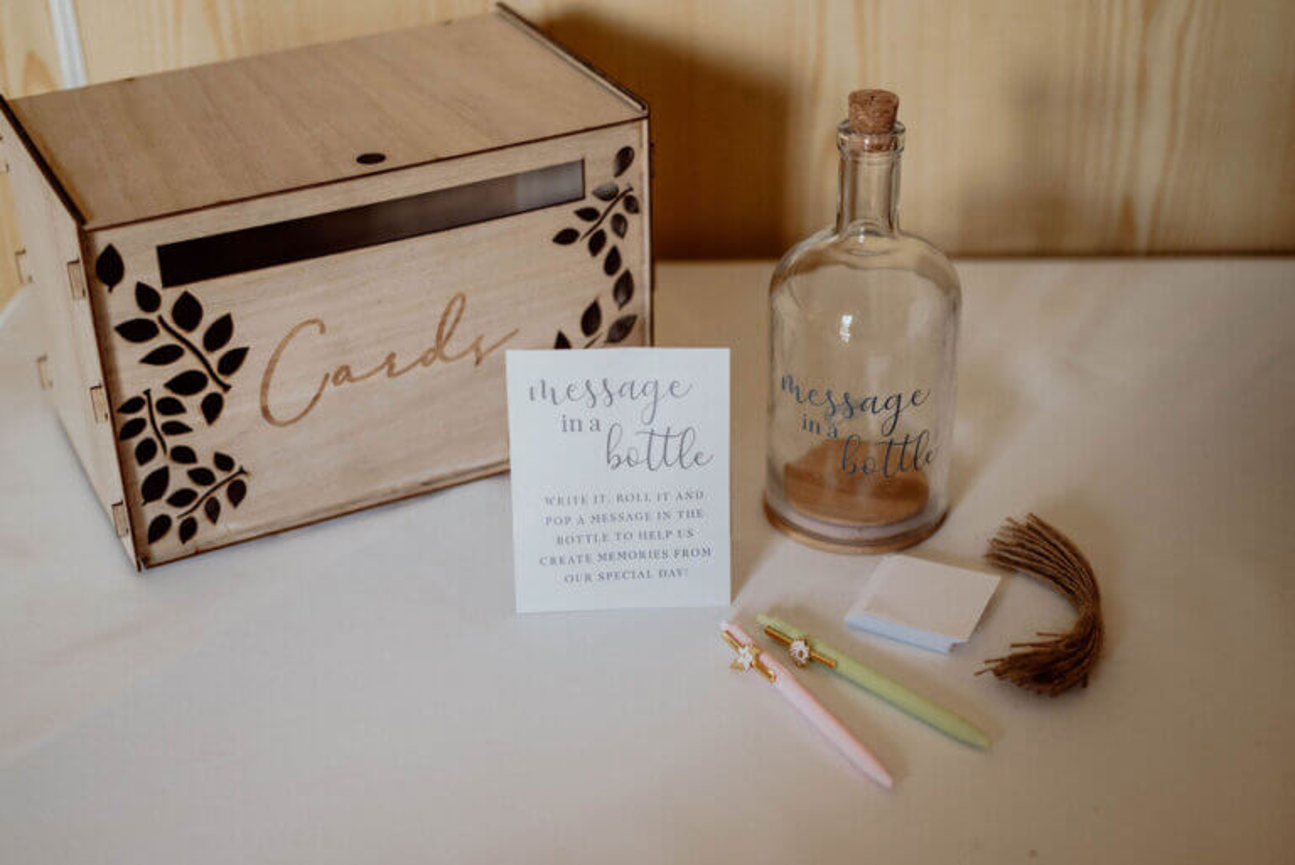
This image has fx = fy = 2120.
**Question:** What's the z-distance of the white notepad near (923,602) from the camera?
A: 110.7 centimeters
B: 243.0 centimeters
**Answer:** A

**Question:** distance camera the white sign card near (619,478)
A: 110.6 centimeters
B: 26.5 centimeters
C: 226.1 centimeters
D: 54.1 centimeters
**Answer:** A

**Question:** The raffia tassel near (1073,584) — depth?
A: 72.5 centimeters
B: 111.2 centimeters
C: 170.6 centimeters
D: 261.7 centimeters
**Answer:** B

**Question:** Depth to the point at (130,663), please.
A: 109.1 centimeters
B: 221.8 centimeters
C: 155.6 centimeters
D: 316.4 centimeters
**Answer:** A

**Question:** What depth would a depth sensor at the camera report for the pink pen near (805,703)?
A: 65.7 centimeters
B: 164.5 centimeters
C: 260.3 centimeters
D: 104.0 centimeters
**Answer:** D

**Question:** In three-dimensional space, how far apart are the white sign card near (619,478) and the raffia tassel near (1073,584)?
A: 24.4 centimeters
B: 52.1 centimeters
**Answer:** A

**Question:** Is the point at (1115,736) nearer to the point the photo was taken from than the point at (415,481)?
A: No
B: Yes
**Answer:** B

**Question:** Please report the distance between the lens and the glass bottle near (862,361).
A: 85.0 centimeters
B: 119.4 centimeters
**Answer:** B

